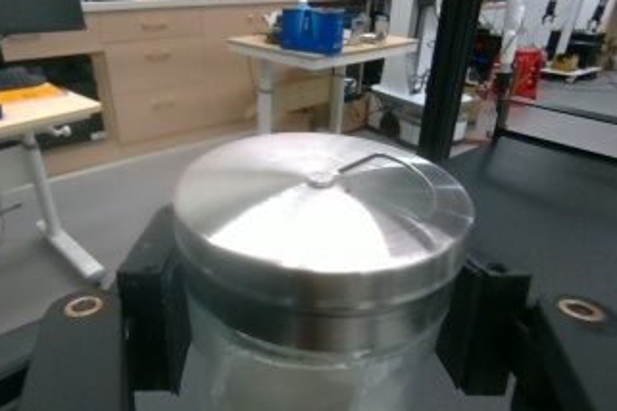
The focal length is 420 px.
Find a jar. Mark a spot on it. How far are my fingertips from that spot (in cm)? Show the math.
Where the fingertips would meet: pixel (295, 229), depth ≈ 11.4 cm
Jar: pixel (323, 289), depth ≈ 6.5 cm
Forward = object depth - fingertip depth = 6.5 - 11.4 = -4.9 cm
Right of the fingertips ≈ 0.0 cm
Down from the fingertips ≈ 0.6 cm
Total distance = √(forward² + right² + down²) = √((-4.9)² + 0.0² + 0.6²) = 4.9 cm
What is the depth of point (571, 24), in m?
3.718
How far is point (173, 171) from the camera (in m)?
2.271
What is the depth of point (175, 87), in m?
2.379
